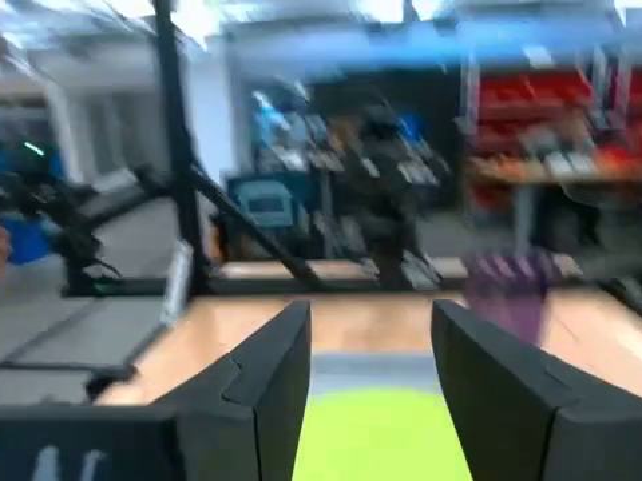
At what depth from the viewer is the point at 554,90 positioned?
12.849ft

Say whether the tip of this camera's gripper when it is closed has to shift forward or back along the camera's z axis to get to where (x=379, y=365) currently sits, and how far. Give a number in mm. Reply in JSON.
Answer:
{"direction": "forward", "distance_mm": 429}

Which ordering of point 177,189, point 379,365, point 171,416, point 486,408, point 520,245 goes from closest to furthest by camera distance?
point 171,416
point 486,408
point 379,365
point 177,189
point 520,245

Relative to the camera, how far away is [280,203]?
272.2 centimetres

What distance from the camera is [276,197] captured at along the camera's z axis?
106.88 inches

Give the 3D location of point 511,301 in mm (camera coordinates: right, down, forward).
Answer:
(189, 60, 423)

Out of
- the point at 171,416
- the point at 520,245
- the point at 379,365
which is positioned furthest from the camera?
the point at 520,245

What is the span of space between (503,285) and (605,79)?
446.3 centimetres

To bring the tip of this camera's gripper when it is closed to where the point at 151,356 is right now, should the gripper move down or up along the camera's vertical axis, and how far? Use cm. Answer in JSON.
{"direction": "down", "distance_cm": 13.6}

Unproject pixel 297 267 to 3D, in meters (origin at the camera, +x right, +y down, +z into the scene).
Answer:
(-0.042, 0.049, 0.775)

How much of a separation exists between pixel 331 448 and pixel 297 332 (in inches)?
13.69

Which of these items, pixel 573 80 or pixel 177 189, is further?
pixel 573 80

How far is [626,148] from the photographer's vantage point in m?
3.179

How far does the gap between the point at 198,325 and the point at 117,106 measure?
13.215 ft

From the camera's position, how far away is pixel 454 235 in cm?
409.0

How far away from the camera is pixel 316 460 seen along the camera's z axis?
0.372 meters

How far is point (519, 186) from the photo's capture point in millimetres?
3436

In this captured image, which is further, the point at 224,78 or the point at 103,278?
the point at 224,78

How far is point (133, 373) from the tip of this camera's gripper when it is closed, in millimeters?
510

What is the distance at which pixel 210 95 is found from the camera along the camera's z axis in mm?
3875

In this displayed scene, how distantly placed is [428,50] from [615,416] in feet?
14.155

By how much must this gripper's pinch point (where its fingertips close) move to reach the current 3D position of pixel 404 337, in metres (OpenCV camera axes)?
(0.105, 0.117, 0.495)

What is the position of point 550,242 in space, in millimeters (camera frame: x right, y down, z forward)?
(1908, 17, 3547)

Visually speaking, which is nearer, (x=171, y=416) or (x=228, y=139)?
(x=171, y=416)

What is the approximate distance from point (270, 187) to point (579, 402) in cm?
268.6

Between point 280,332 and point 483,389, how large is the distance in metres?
0.039

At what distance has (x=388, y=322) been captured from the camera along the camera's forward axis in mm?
652
